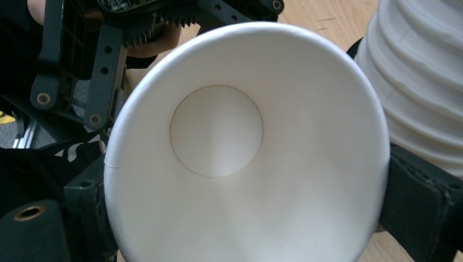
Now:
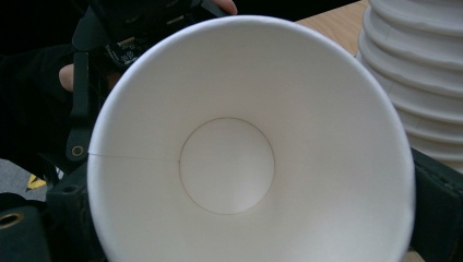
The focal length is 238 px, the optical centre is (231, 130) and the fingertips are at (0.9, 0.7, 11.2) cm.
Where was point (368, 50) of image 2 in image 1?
[376, 46]
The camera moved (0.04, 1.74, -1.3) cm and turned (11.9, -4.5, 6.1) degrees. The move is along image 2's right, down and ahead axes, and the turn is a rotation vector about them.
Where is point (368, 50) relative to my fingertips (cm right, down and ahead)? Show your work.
Same point in image 1: (376, 46)
Lens distortion: small
Without the rotation = (376, 46) rotated by (-11.9, 4.5, -6.1) degrees = (386, 80)
Shift in y = 80 - 50 = 30 px
Pixels from centre = 80 - 130 = -50 px
Depth = (focal length * move down - pixels from centre * move ahead) / shift = (238 * 1.74 - (-50) * (-1.3)) / 30 = (414.12 - 65) / 30 = 349.12 / 30 = 11.6 cm
Right of the camera = (x - centre x) * depth / focal length = (368 - 231) * 11.6 / 238 = 6.7 cm
Down from the camera = (y - centre y) * depth / focal length = (50 - 130) * 11.6 / 238 = -3.9 cm
From the fingertips = (right, down, depth) - fingertips = (6.7, -3.9, 11.6) - (0.9, 0.7, 11.2) = (5.8, -4.6, 0.4) cm
If I closed now, would that point be between the fingertips? no
